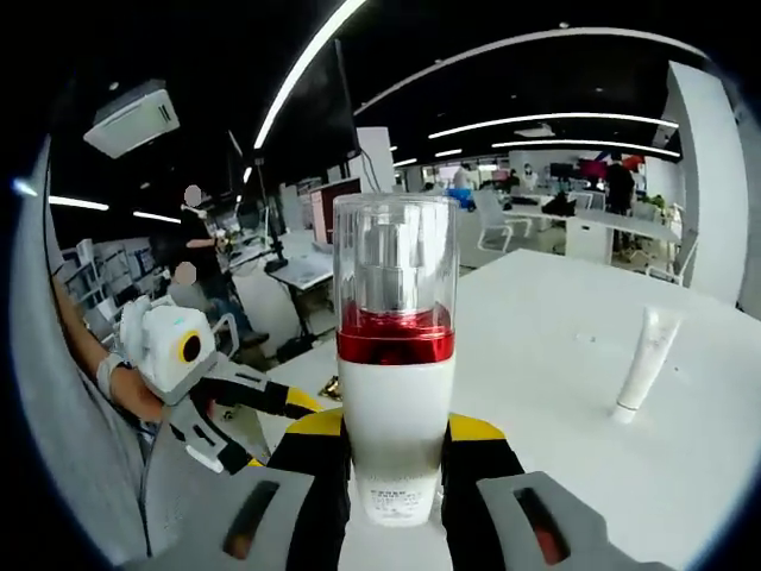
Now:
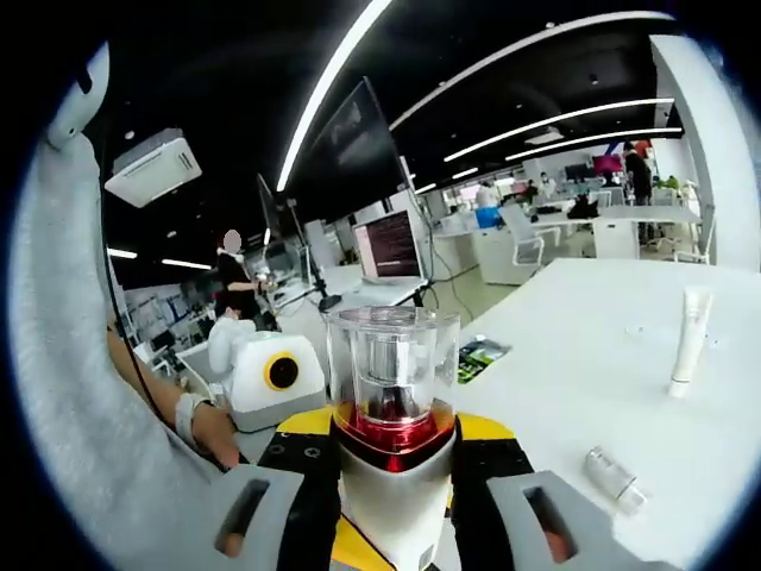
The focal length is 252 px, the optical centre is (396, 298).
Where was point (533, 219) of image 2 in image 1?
[506, 207]
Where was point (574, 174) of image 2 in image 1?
[559, 172]
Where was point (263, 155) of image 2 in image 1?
[245, 111]
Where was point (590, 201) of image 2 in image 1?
[568, 200]
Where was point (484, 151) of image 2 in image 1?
[470, 134]
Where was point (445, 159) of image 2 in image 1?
[429, 136]
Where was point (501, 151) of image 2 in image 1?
[488, 137]
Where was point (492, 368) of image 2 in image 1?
hidden
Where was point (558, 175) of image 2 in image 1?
[542, 170]
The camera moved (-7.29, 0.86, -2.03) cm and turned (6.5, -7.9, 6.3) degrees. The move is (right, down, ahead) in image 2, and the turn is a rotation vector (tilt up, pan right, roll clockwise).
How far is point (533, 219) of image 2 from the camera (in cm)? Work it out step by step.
Same point in image 1: (506, 207)
Lens distortion: too large to triangulate
Depth ≈ 235.0 cm
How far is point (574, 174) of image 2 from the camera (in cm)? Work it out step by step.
Same point in image 1: (559, 172)
Lens distortion: too large to triangulate
Depth ≈ 392.3 cm
